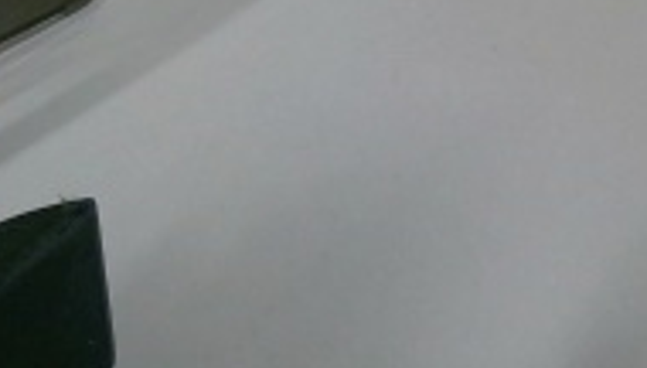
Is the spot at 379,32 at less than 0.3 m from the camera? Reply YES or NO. YES.
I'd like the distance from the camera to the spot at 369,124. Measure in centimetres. 17.5 cm.
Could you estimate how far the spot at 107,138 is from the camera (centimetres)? Estimated at 17.3 cm.
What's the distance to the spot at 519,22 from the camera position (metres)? Approximately 0.199 m.
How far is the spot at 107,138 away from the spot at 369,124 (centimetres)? 6.0 cm or so.
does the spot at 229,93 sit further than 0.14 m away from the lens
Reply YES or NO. YES.
